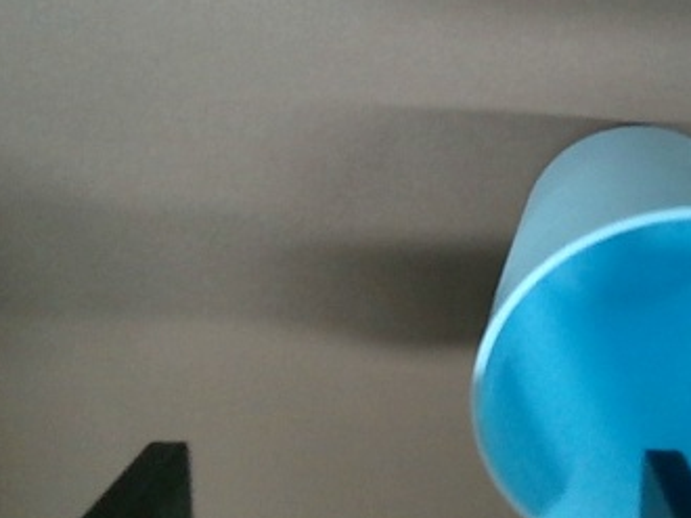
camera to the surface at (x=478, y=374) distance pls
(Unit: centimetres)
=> 14.6 cm.
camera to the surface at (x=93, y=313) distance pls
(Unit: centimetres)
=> 25.7 cm.
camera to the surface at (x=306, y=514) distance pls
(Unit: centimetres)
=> 27.6 cm.
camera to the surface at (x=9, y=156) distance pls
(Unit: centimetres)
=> 23.9 cm.
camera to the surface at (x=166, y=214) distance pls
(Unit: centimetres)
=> 23.7 cm.
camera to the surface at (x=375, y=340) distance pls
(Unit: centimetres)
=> 24.3 cm.
